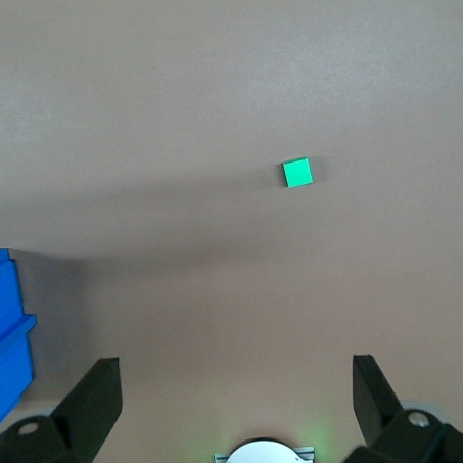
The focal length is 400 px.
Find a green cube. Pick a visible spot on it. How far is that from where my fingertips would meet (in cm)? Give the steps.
Where the fingertips would meet: at (237, 363), depth: about 16.4 cm
Green cube: at (297, 169), depth: about 56.0 cm
Ahead = object depth - fingertip depth = 56.0 - 16.4 = 39.6 cm
Right of the fingertips: about 6.0 cm
Down from the fingertips: about -13.1 cm
Distance = sqrt(ahead^2 + right^2 + down^2) = sqrt(39.6^2 + 6.0^2 + (-13.1)^2) = 42.1 cm
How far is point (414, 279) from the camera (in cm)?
62.7
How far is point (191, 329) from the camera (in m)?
0.66
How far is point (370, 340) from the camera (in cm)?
65.6
